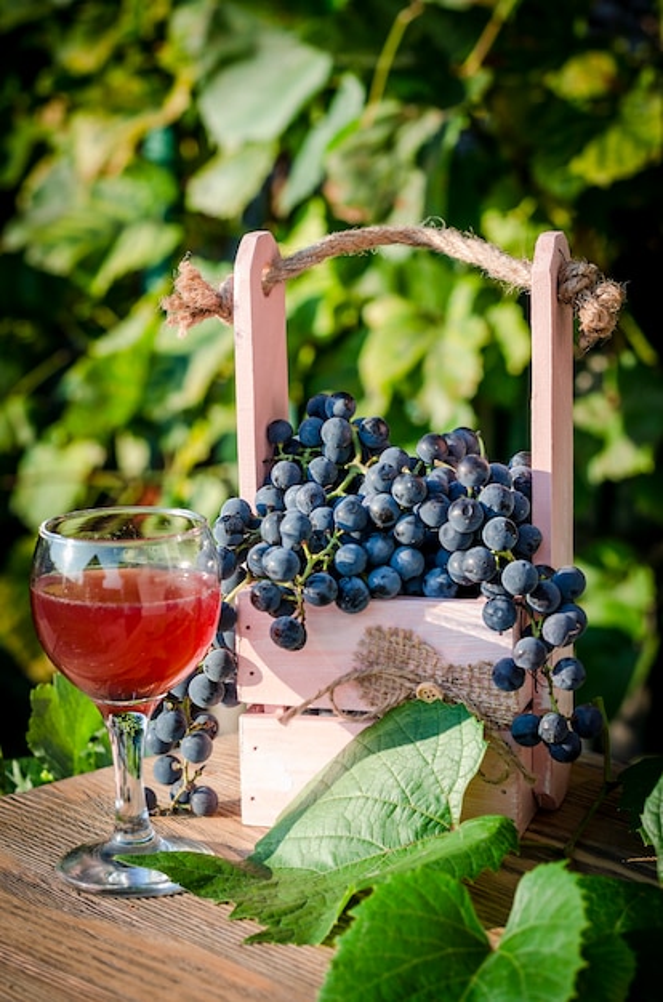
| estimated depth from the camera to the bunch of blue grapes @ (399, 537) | 31.7 in |
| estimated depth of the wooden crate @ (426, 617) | 31.6 in |
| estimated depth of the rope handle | 33.7 in |
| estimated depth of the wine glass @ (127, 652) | 30.0 in |
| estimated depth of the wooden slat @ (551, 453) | 32.2 in |
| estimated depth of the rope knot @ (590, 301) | 31.9 in |
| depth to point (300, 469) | 33.1 in |
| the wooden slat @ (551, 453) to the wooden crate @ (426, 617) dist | 3.4 in |
